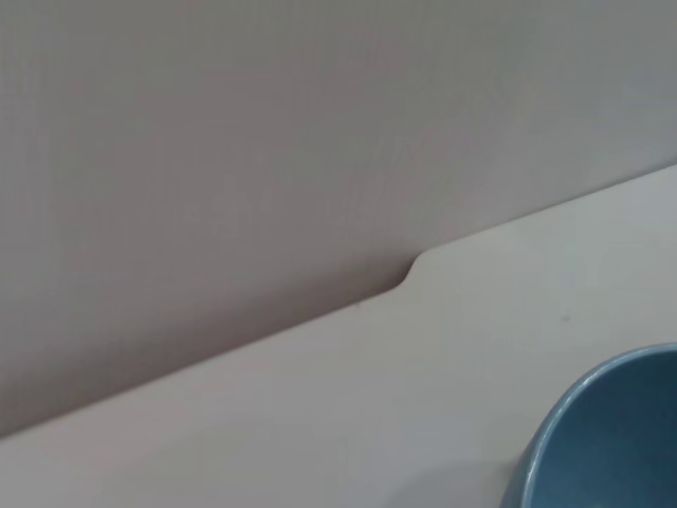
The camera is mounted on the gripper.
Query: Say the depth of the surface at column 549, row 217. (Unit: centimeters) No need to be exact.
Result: 53 centimeters
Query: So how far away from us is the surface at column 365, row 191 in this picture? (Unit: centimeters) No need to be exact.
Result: 40 centimeters
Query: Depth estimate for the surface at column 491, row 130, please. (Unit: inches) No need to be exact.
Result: 17 inches
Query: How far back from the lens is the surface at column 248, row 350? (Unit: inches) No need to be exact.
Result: 15 inches
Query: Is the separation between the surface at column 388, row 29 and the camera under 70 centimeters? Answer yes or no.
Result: Yes
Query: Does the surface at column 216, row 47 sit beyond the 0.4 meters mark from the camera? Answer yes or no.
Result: No
